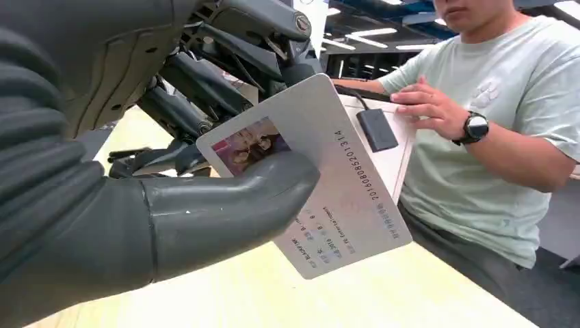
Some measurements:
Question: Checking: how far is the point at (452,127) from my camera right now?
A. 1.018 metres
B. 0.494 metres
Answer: B.

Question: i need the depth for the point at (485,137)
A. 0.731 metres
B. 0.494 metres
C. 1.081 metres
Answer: B.

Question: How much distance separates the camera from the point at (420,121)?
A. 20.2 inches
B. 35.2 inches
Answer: A.

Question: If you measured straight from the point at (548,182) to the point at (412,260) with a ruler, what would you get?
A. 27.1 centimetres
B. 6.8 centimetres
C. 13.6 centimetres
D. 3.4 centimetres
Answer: A.

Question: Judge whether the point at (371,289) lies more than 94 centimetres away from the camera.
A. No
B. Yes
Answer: A.

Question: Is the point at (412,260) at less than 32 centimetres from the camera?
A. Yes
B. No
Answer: B.

